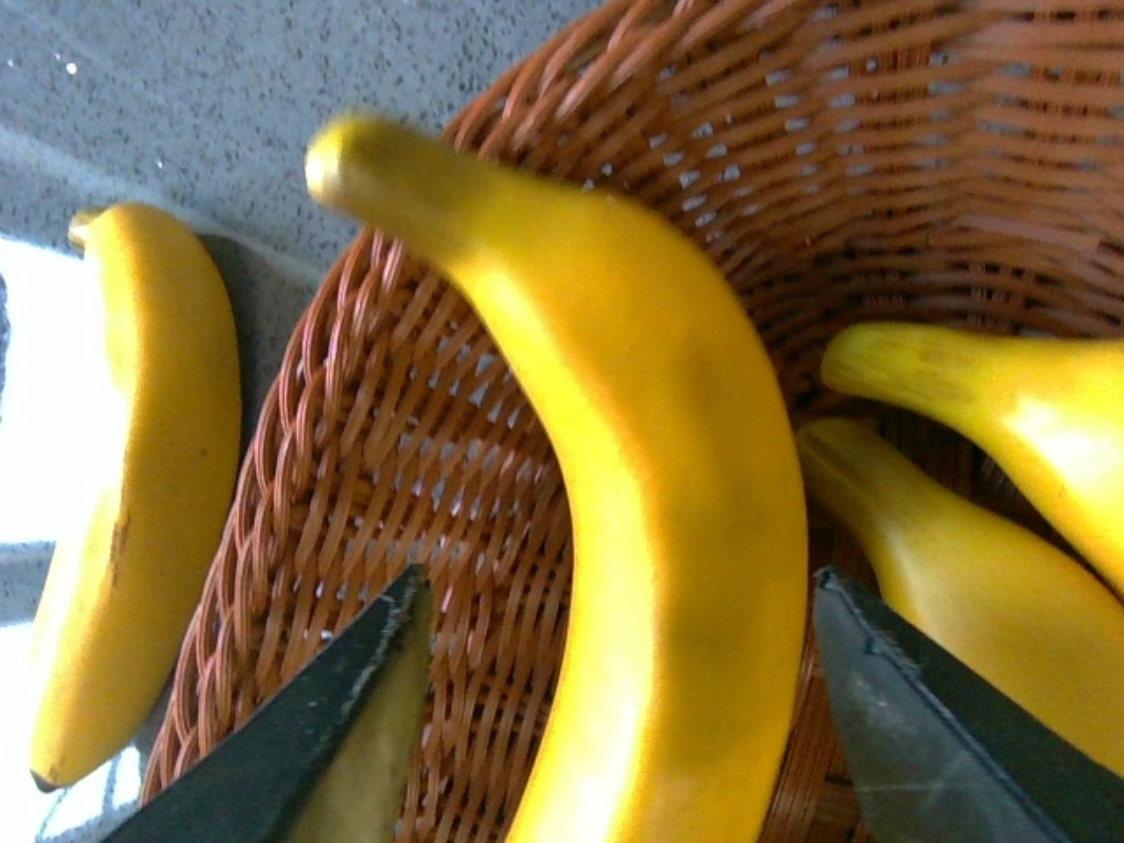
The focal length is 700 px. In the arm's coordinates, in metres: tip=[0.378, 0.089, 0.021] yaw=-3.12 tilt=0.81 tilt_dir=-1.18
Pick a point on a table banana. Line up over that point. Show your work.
Table banana: at (130, 566)
Going straight down, the gripper lands at: (619, 586)
Gap right in the picture ≈ -0.153 m
Gap up in the picture ≈ 0.003 m
Picture right, in the arm's axes = (cos(yaw), sin(yaw)) = (cos(-3.12), sin(-3.12)) = (-1.000, -0.022)
Picture up, in the arm's axes = (-sin(yaw), cos(yaw)) = (0.022, -1.000)
Move = gap right × picture right + gap up × picture up = -0.153 × (-1.000, -0.022) + 0.003 × (0.022, -1.000) = (0.153, 0.000) m
Target = tip + move = (0.378, 0.089) + (0.153, 0.000) = (0.531, 0.089) m
Distance to move = √(0.153² + 0.000²) = 0.153 m
Lined up before moving (within 0.02 m)? 0.153 ≥ 0.02, so no
